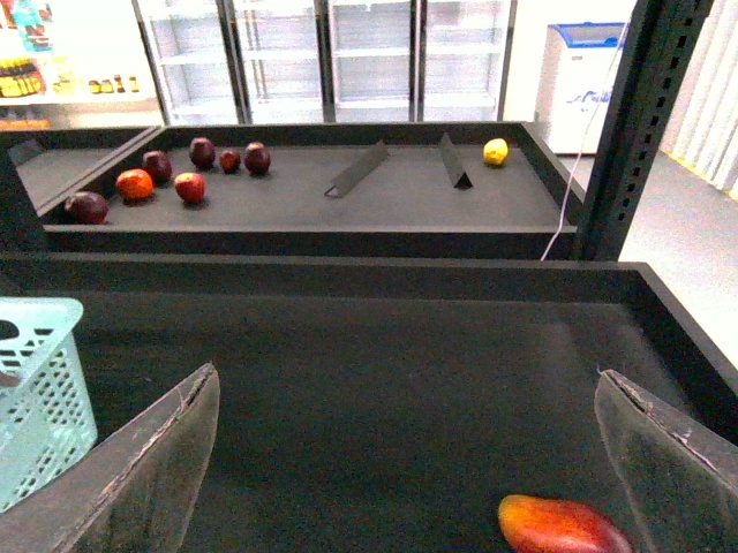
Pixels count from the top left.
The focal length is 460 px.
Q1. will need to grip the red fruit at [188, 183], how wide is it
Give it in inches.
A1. 2.8 in

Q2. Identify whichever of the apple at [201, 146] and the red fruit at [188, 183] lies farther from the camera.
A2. The apple

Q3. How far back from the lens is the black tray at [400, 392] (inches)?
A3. 24.7 in

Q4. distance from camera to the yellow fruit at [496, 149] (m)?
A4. 1.338 m

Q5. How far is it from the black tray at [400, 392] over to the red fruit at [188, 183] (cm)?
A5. 83.9 cm

